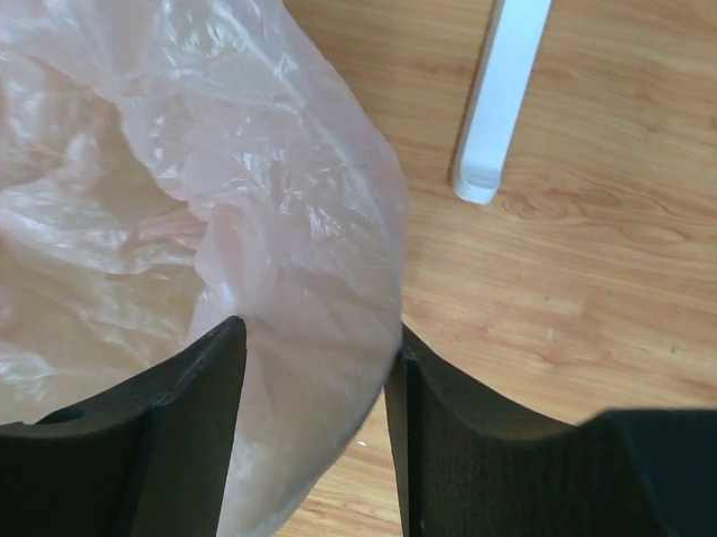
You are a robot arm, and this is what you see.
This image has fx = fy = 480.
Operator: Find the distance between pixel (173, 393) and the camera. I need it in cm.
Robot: around 8.4 centimeters
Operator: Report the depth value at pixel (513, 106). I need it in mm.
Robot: around 325 millimeters
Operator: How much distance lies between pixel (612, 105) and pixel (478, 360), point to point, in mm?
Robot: around 208 millimeters
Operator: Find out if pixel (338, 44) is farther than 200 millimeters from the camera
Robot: yes
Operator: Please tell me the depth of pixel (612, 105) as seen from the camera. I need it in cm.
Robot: around 34.0 centimeters
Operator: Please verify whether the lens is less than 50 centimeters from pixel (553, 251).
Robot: yes
